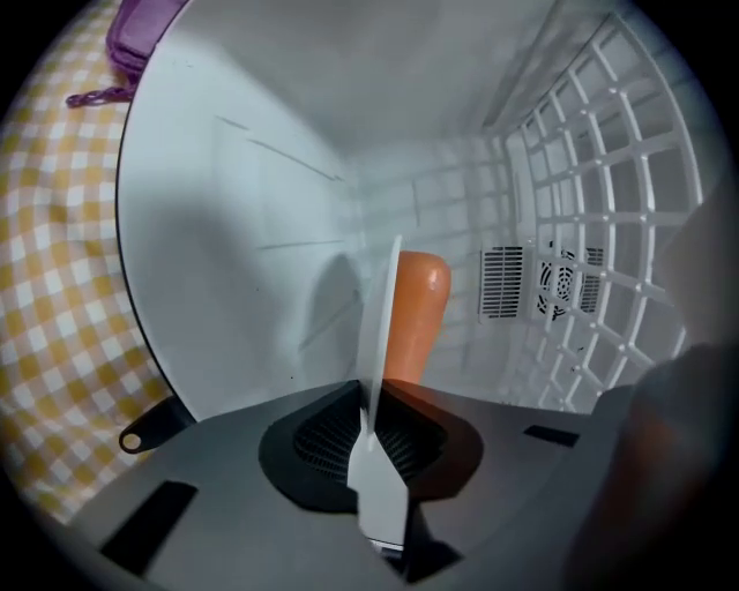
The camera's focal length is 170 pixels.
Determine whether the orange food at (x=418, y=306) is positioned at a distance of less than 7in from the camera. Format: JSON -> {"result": true}
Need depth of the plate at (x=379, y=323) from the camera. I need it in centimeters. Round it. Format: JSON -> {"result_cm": 9}
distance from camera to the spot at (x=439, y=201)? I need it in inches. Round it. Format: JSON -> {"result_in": 6}
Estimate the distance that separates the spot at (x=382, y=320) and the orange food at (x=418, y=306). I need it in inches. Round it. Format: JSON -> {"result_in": 1}
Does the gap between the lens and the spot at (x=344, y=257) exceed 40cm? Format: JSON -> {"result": false}
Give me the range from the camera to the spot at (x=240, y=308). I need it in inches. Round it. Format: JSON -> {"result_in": 3}
